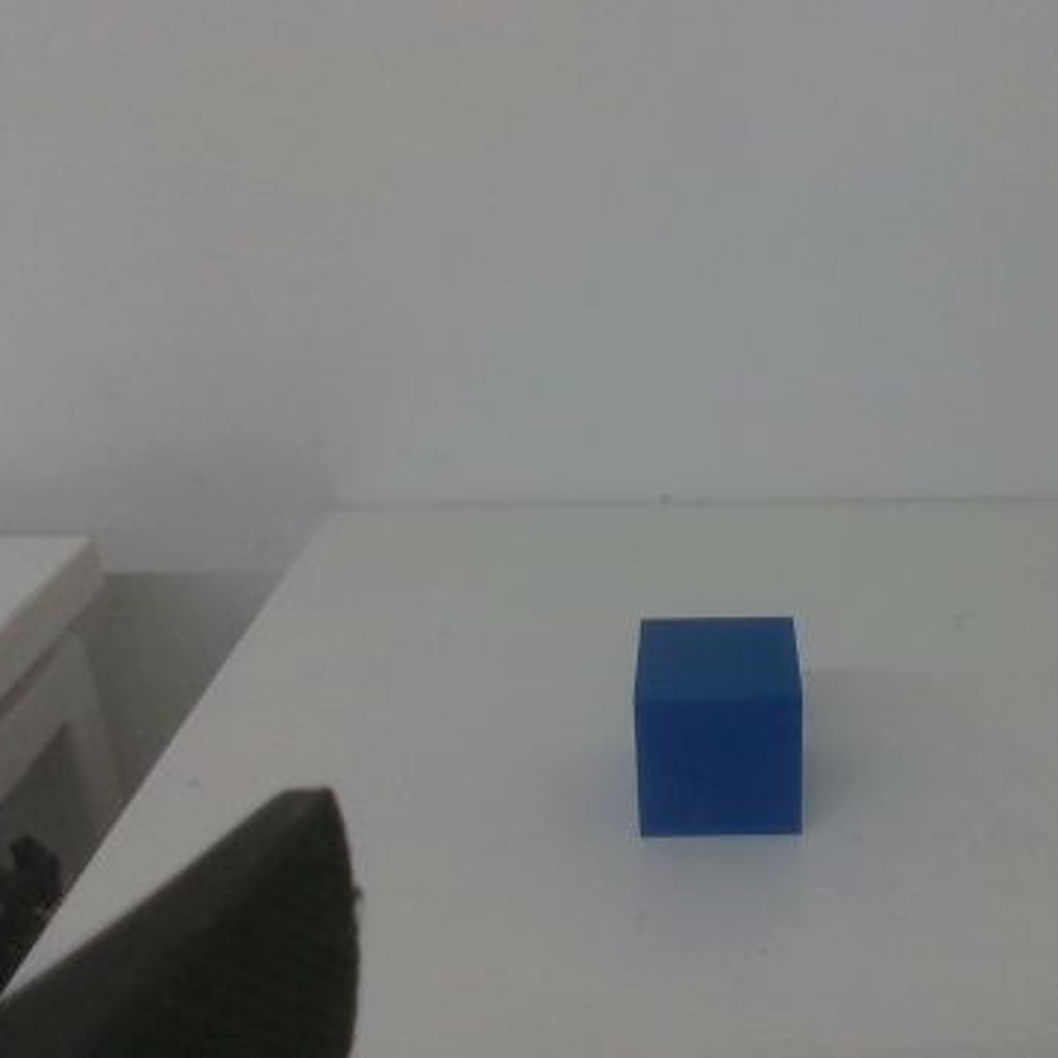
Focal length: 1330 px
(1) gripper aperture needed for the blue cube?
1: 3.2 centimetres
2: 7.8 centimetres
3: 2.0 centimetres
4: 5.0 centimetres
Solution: 4
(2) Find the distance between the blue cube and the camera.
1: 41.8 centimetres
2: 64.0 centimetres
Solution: 1
